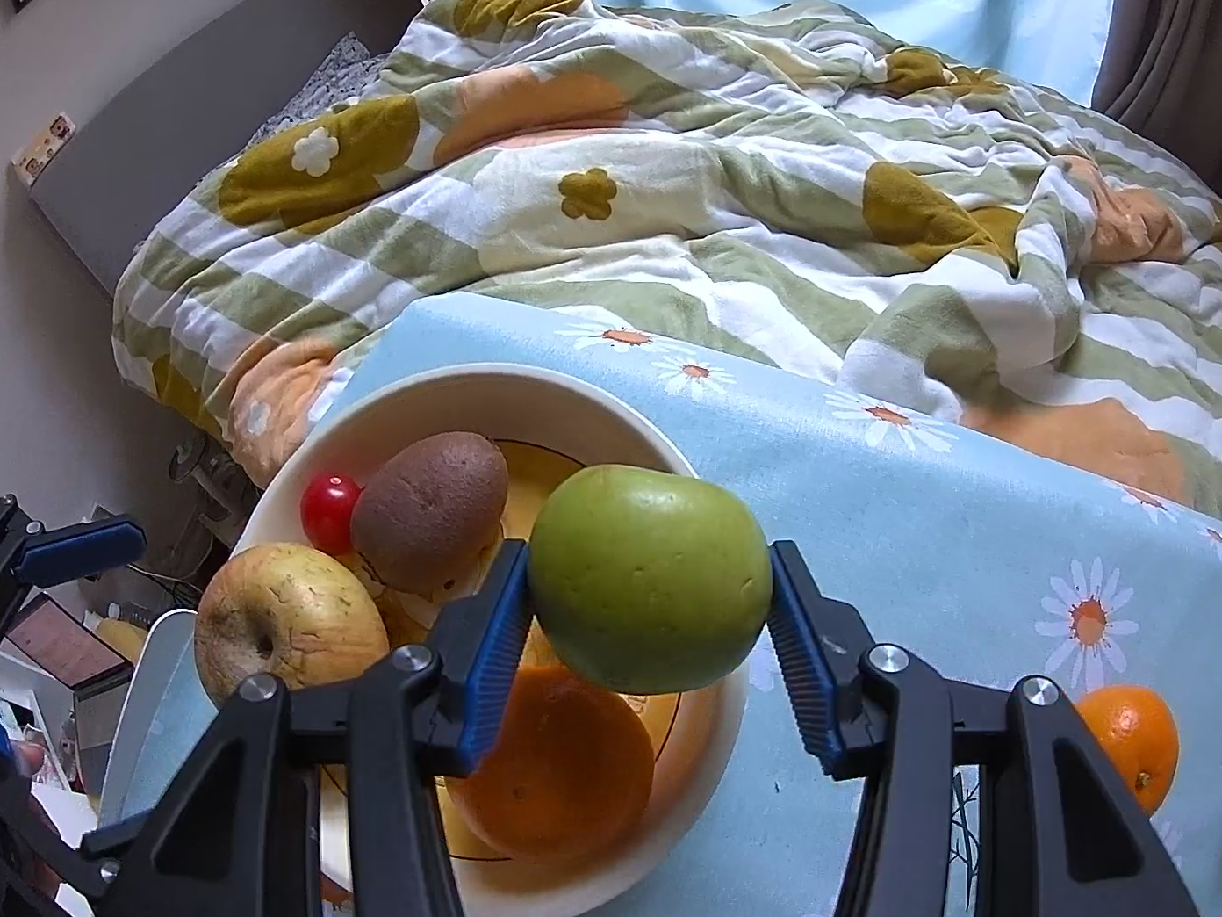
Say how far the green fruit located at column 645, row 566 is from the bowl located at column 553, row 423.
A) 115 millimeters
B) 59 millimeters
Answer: A) 115 millimeters
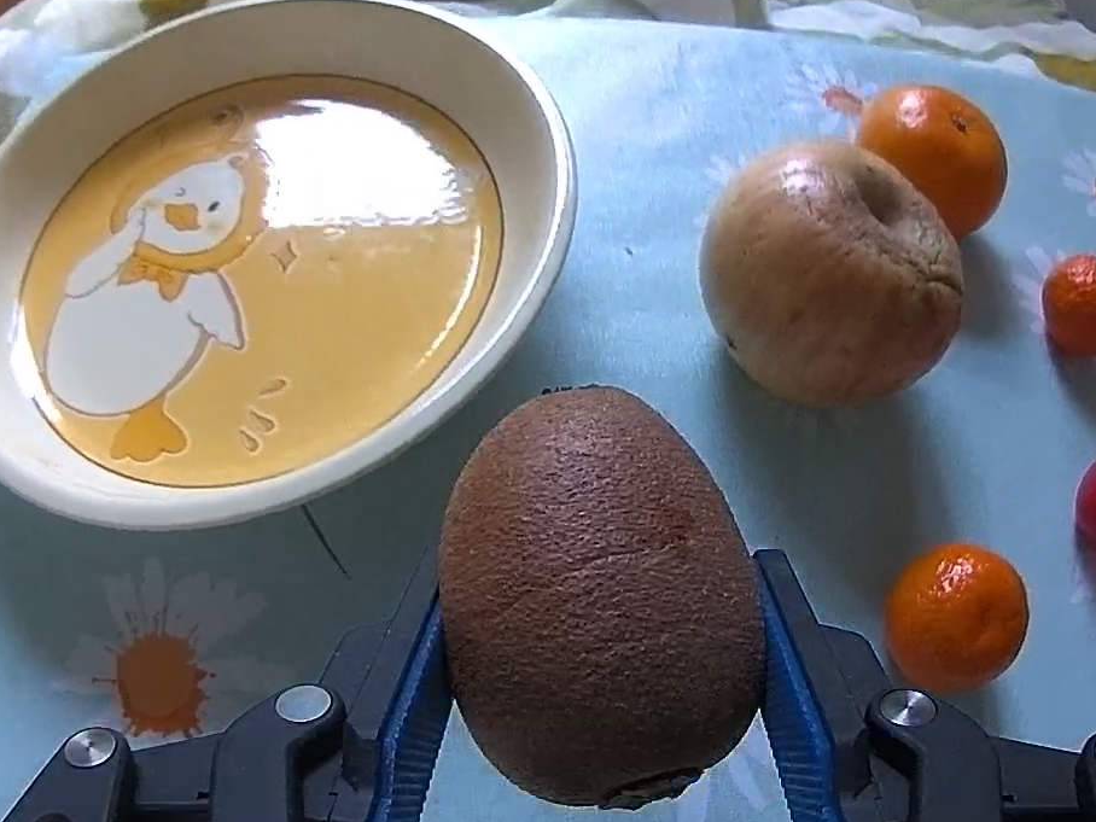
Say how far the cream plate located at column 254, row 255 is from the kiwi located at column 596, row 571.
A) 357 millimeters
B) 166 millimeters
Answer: B) 166 millimeters
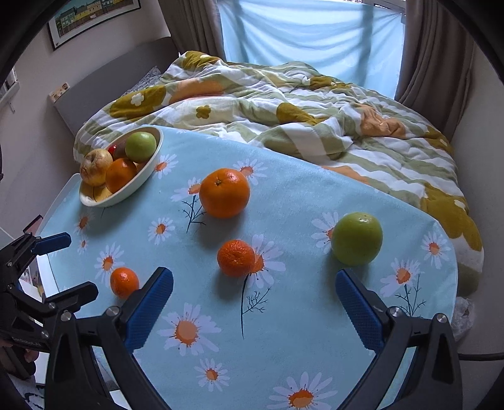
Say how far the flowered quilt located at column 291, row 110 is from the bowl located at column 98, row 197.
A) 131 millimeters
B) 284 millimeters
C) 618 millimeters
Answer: C) 618 millimeters
